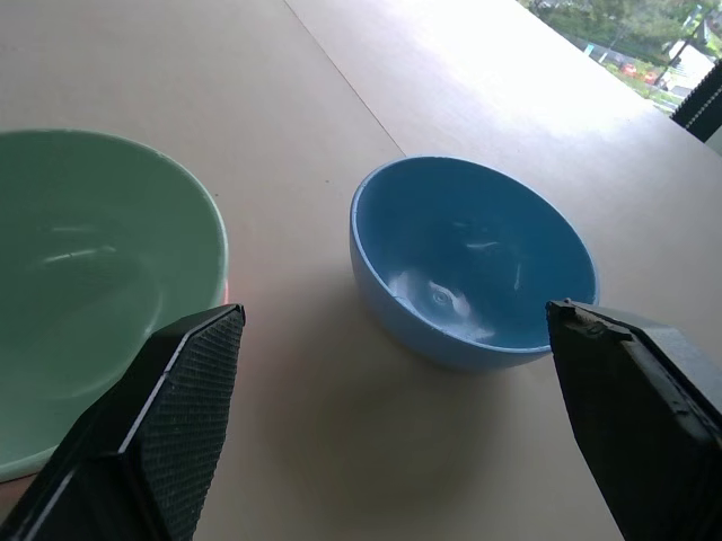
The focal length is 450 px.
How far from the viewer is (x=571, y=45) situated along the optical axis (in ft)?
2.074

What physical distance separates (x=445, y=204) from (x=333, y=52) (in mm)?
264

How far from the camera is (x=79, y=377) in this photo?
7.54 inches

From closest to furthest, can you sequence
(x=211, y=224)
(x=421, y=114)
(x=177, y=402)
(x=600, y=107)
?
(x=177, y=402) → (x=211, y=224) → (x=421, y=114) → (x=600, y=107)

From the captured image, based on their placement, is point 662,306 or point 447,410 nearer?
point 447,410

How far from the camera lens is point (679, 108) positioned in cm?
65.3

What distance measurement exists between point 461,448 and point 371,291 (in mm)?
89

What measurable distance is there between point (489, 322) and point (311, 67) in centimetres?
29.8

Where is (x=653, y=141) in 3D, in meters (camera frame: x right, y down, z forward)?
(0.337, -0.146, 0.495)

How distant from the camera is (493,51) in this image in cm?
55.2

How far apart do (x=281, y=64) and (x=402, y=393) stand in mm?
325

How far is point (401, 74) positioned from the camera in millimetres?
451

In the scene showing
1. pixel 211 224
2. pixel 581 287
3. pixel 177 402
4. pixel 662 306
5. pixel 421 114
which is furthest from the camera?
pixel 421 114

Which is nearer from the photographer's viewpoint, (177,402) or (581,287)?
(177,402)

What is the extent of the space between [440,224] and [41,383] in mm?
221

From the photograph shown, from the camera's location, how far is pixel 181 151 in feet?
0.997

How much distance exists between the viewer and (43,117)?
0.293m

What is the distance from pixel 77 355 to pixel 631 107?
62.5 cm

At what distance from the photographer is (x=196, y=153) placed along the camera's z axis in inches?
12.06

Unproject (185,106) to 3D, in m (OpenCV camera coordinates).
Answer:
(-0.129, -0.125, 0.336)

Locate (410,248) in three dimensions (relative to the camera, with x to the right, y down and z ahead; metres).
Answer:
(0.034, -0.014, 0.274)

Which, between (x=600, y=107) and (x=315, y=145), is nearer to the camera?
(x=315, y=145)

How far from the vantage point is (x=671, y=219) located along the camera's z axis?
0.399m
